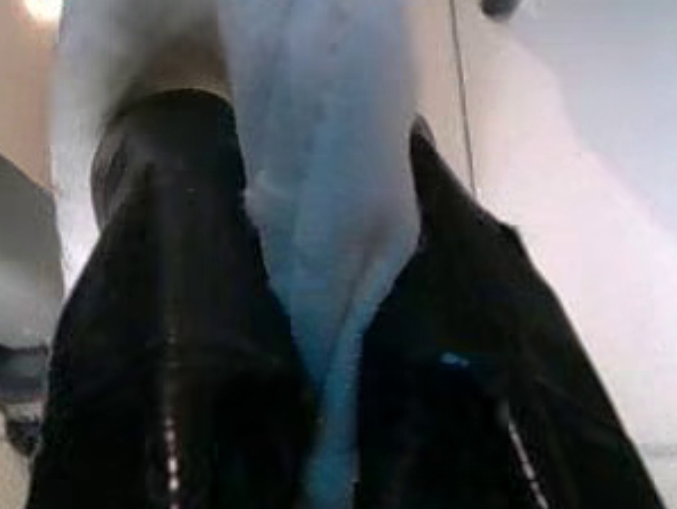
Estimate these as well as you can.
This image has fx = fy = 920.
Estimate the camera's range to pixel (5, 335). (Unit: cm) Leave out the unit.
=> 41.9
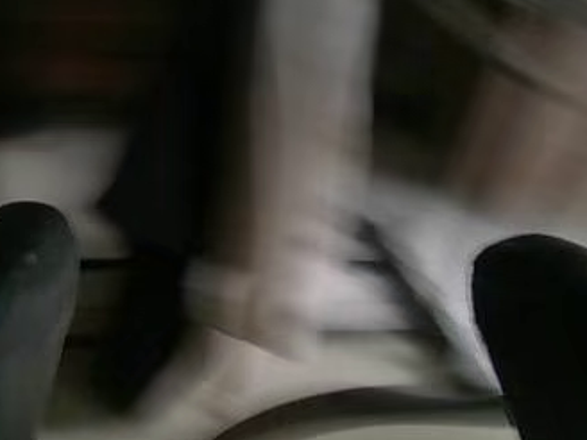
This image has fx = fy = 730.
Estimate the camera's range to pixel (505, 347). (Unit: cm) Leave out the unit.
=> 9.8
